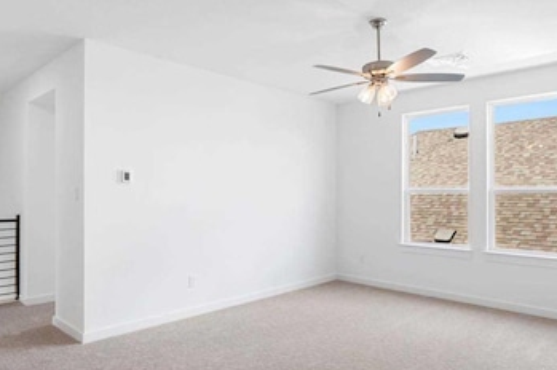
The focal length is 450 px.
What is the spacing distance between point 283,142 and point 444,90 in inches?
82.4

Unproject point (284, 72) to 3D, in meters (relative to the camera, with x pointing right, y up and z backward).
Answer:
(0.06, 1.26, -5.11)

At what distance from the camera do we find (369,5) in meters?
3.32

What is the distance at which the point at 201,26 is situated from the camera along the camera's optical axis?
3697 millimetres

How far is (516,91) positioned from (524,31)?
140cm

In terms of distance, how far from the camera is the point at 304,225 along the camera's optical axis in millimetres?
6235

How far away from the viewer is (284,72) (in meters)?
5.11

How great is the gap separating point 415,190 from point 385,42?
8.04 ft

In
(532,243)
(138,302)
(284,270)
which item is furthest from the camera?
(284,270)

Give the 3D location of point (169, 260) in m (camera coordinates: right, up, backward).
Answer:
(-1.12, -0.79, -4.56)

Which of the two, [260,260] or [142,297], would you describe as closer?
[142,297]

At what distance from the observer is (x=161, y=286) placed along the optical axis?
4.47 meters

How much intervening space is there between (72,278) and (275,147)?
2.92m

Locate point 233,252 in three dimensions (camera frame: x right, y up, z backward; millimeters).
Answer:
(-536, -807, -5257)

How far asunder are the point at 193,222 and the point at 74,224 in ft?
4.04

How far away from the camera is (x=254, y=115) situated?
5591 mm

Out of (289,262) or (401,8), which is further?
(289,262)

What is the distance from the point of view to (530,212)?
16.5 ft

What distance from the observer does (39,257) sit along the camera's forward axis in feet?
17.3

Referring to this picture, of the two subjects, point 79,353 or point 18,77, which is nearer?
point 79,353

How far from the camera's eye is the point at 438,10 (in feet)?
11.2

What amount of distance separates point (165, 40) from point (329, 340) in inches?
120

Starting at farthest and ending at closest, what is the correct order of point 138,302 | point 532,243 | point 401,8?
point 532,243, point 138,302, point 401,8
